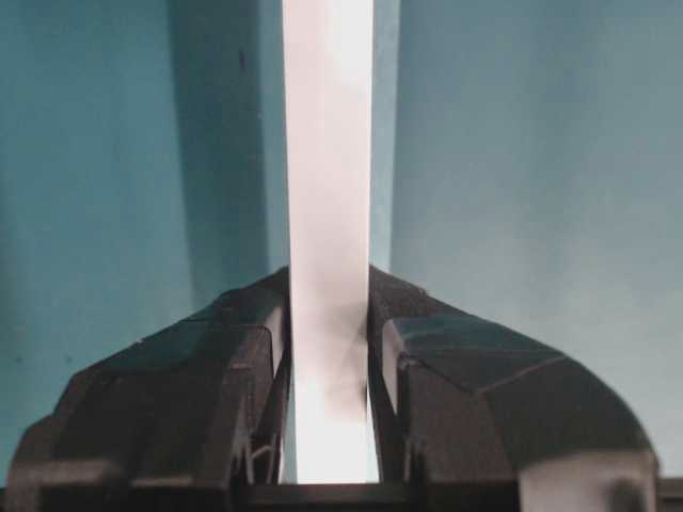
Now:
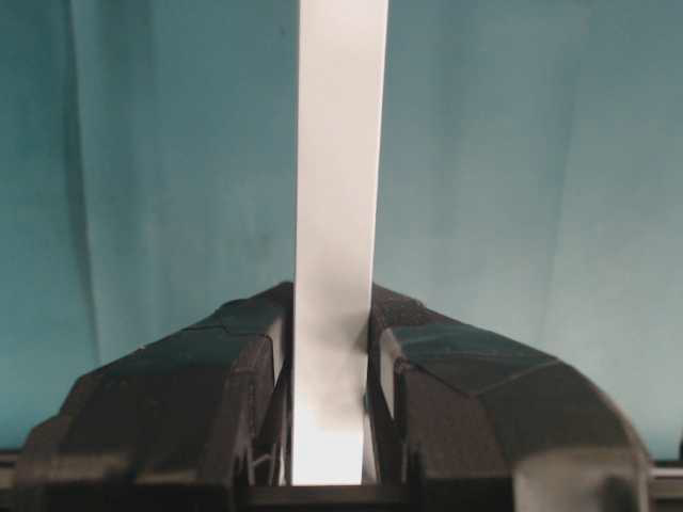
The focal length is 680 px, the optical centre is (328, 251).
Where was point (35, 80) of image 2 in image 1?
out of view
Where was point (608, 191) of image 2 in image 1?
out of view
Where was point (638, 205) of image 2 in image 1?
out of view
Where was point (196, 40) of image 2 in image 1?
out of view
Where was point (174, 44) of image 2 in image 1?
out of view
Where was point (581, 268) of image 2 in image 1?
out of view
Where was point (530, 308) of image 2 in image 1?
out of view
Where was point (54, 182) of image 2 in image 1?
out of view
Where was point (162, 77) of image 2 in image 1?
out of view
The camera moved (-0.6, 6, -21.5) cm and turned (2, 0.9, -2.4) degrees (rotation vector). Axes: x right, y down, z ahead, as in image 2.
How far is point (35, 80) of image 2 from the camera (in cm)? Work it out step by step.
Match in image 1: out of view, so can't triangulate
Depth by eye ≈ 37.3 cm
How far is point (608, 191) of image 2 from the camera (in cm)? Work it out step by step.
Match in image 1: out of view, so can't triangulate
Depth by eye ≈ 39.9 cm
